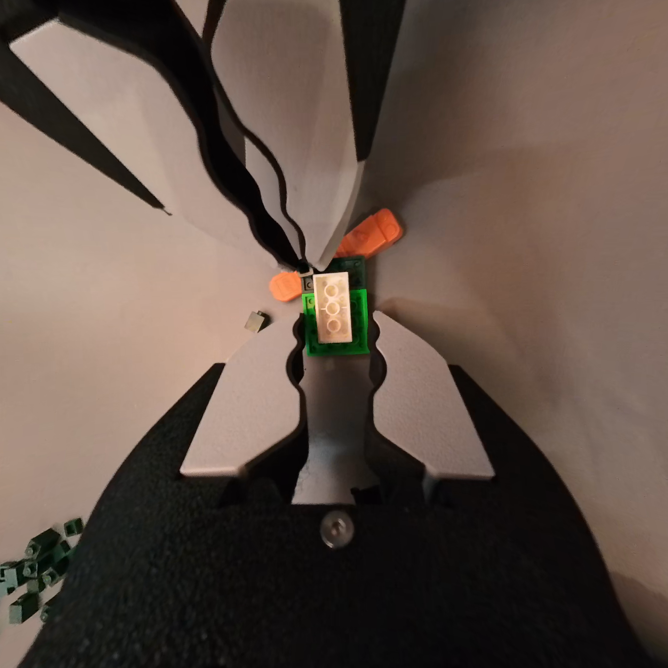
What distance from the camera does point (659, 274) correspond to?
13.2 cm

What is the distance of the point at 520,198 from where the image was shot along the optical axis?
14.1cm

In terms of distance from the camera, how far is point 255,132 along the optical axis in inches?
2.69

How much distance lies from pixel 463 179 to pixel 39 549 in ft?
0.985

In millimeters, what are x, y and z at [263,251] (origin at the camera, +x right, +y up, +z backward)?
(-27, 31, -106)

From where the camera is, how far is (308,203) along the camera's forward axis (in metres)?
0.087

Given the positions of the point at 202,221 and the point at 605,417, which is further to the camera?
the point at 605,417

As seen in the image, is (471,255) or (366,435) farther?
(471,255)

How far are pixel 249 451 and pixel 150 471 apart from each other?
0.021 meters

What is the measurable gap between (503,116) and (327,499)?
0.712 feet

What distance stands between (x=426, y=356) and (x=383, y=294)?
0.190 ft

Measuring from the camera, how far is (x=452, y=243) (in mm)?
144

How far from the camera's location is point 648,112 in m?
0.135

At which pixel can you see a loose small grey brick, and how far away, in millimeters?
[257, 320], 146 millimeters

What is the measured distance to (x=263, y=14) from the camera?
0.051 m

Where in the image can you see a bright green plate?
(361,325)

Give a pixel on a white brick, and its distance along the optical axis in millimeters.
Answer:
(332, 307), 133 millimeters

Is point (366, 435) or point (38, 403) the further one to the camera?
point (38, 403)

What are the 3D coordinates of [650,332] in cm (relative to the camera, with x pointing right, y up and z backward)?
(14.9, 0.1, -13.2)

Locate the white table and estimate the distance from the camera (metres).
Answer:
(542, 289), 0.138 metres

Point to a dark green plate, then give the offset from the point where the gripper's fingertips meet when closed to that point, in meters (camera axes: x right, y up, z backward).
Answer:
(357, 269), offset (0.012, 0.023, 0.004)

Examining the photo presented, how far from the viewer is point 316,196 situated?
85 millimetres
